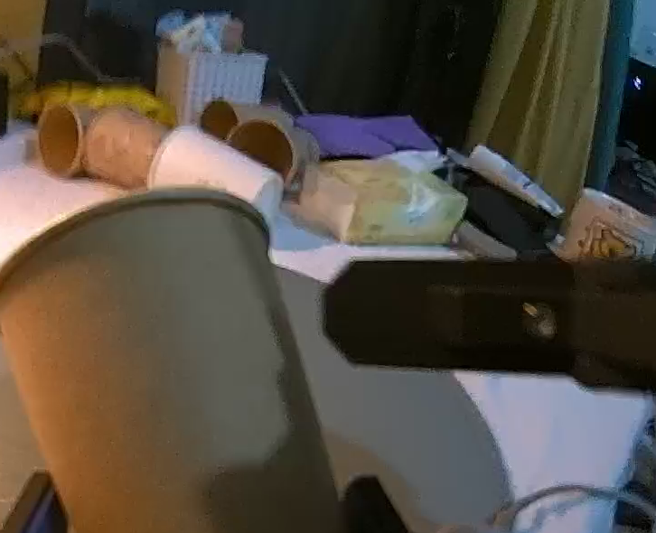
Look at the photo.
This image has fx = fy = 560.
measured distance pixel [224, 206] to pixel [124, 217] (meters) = 0.021
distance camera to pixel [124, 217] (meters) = 0.094
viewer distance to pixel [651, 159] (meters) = 1.632
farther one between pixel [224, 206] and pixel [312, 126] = pixel [312, 126]
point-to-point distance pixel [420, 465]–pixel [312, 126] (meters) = 0.505
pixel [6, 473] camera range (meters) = 0.169
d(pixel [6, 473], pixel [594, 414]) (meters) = 0.359
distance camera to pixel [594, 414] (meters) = 0.349
